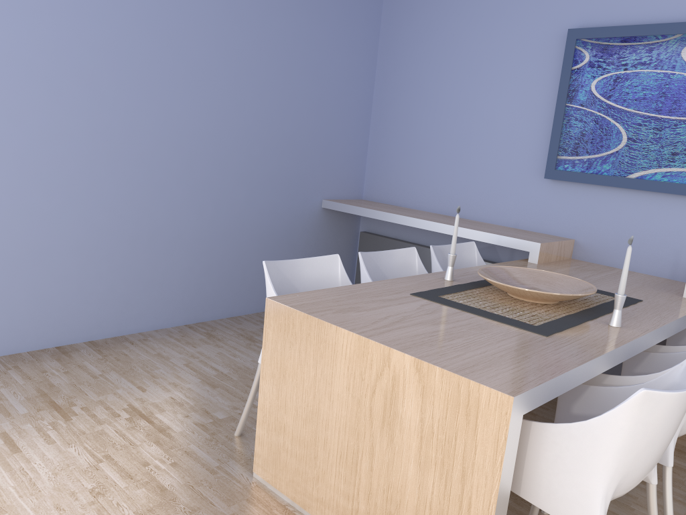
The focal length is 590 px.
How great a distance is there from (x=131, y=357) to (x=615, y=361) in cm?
251

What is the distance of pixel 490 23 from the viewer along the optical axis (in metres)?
4.03

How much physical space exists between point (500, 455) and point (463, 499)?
191mm

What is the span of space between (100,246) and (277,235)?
1.31 metres

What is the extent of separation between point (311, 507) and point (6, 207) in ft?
7.23

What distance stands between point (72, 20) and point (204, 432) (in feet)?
7.25

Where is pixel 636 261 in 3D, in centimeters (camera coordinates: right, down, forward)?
(172, 2, 348)

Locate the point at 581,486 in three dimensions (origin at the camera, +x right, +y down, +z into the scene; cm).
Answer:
(62, 59, 154)

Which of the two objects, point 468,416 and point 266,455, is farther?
point 266,455

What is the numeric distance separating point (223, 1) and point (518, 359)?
297 cm

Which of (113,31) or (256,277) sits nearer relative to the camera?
(113,31)

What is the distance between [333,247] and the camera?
15.8 ft

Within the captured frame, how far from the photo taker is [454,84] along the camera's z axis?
426cm

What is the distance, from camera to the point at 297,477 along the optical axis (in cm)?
211

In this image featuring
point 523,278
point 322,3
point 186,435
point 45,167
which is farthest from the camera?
point 322,3

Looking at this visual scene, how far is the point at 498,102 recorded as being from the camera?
13.2 ft

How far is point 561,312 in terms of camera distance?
2370 millimetres

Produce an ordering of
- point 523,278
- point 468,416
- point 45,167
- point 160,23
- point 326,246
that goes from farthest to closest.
point 326,246, point 160,23, point 45,167, point 523,278, point 468,416

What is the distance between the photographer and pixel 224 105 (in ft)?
12.6

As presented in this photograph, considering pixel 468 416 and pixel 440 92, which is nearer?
pixel 468 416

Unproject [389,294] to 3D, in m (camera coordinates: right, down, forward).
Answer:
(0.19, 0.15, 2.39)

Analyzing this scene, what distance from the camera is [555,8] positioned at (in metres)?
3.71

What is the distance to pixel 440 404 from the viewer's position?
165 centimetres
